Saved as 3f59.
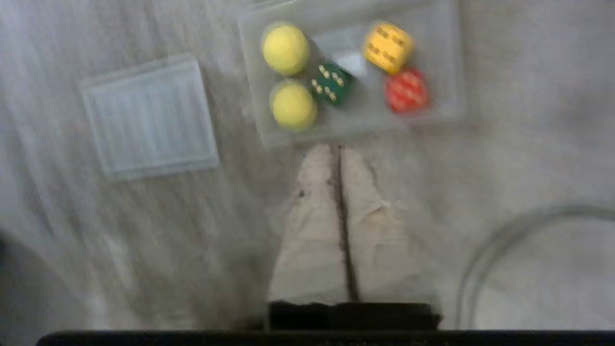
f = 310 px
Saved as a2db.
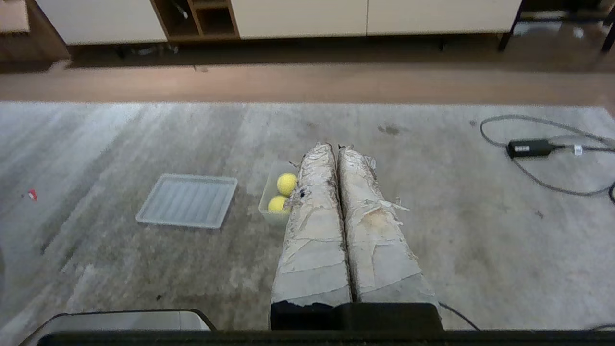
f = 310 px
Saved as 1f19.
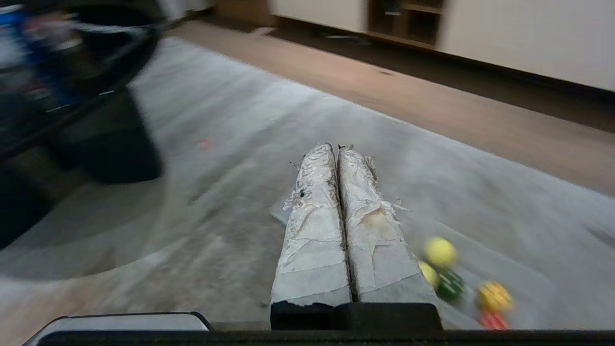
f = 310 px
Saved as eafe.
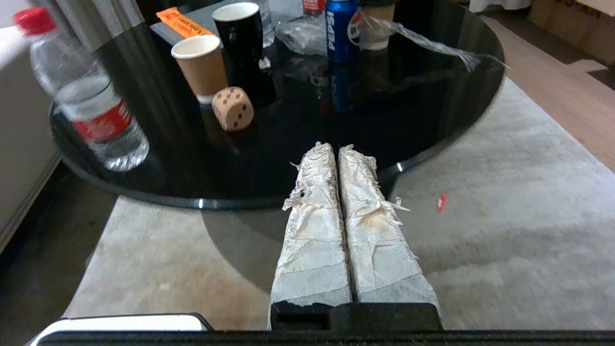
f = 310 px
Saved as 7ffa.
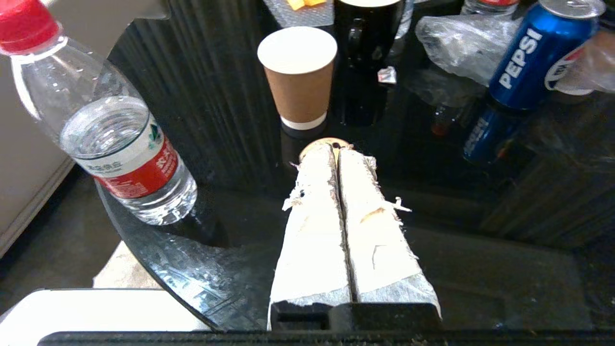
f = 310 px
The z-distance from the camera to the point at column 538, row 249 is 0.274 meters.
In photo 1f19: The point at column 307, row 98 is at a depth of 1.289 meters.
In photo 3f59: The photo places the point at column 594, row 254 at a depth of 0.403 meters.
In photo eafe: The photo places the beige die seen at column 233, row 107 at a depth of 0.458 meters.
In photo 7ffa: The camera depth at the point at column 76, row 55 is 0.186 meters.
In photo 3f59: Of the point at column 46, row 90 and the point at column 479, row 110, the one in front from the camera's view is the point at column 479, row 110.
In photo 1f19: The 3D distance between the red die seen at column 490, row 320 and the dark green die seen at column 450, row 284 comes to 0.095 meters.
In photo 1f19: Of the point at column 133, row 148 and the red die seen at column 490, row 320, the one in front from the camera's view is the red die seen at column 490, row 320.
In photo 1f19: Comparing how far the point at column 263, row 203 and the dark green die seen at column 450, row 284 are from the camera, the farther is the point at column 263, row 203.
